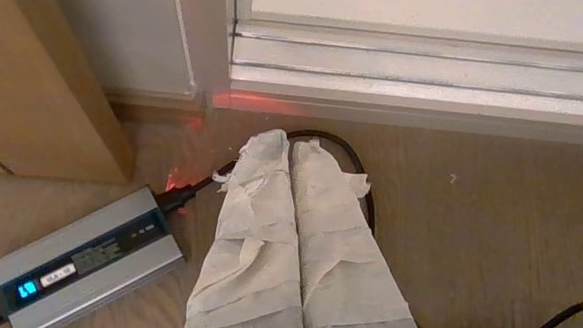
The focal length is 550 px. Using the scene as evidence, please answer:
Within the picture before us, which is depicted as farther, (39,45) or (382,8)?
(382,8)

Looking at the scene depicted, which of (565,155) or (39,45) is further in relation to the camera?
(565,155)

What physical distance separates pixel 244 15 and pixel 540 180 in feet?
1.569

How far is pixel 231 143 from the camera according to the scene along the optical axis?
79.0cm

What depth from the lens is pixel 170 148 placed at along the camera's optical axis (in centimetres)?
78.1

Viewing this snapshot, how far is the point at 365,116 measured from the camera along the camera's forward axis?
817 millimetres

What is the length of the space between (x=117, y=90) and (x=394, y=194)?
0.407 meters

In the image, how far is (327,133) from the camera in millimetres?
806

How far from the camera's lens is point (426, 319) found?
741mm

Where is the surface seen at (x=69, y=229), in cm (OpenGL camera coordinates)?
(-28.3, -8.3, -67.2)

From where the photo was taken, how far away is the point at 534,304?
0.765 meters

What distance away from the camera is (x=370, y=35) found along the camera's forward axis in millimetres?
790

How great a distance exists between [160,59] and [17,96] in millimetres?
205

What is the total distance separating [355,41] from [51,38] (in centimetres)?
46.3

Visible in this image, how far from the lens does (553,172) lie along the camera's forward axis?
0.831m

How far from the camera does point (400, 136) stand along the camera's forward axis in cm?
82.5

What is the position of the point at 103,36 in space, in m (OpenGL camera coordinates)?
(-0.213, 0.143, -0.603)

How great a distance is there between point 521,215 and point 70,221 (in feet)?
2.048

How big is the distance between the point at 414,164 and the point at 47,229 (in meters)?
0.521

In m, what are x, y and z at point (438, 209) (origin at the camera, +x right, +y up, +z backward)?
(0.199, -0.063, -0.794)

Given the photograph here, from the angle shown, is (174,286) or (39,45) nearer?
(39,45)
